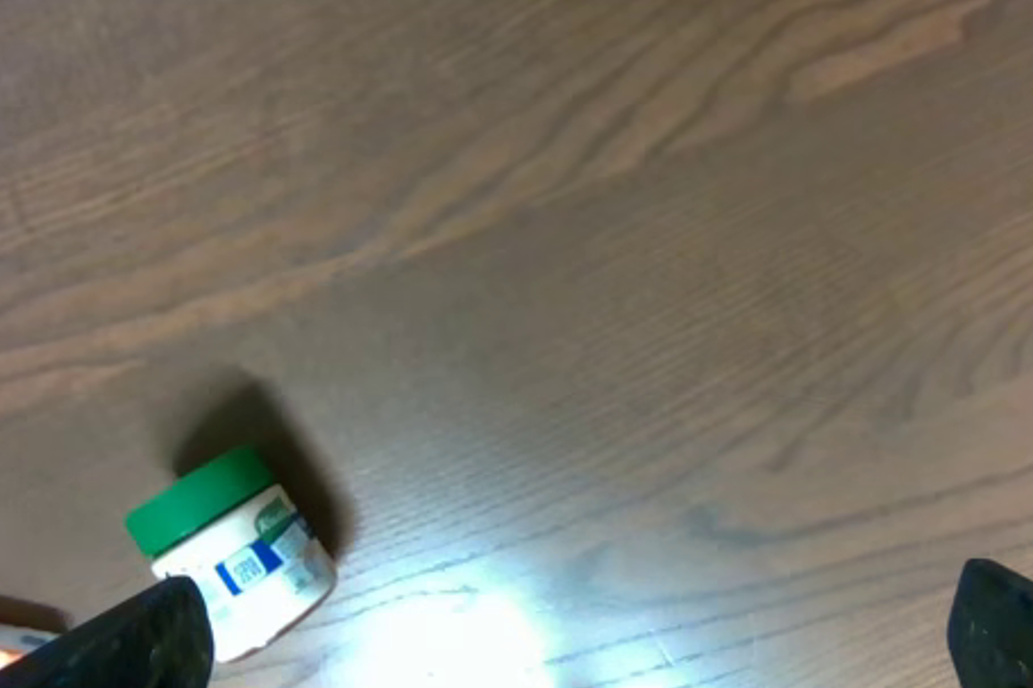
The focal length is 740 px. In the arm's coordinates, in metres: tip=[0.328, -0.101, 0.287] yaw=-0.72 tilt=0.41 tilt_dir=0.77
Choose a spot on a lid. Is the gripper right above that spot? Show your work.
Lid: pixel (225, 482)
Spot straight below the gripper: (547, 418)
Error right in the image ≈ -0.149 m
Error up in the image ≈ -0.027 m
Image right, in the arm's axes = (cos(yaw), sin(yaw)) = (cos(-0.72), sin(-0.72)) = (0.752, -0.659)
Image up, in the arm's axes = (-sin(yaw), cos(yaw)) = (0.659, 0.752)
Move = error right × image right + error up × image up = -0.149 × (0.752, -0.659) + (-0.027) × (0.659, 0.752) = (-0.130, 0.078) m
New position = tip + move = (0.328, -0.101) + (-0.130, 0.078) = (0.198, -0.023) m
Length of the move = √((-0.130)² + 0.078²) = 0.152 m
Lined up (within 0.02 m)? 0.152 ≥ 0.02, so no
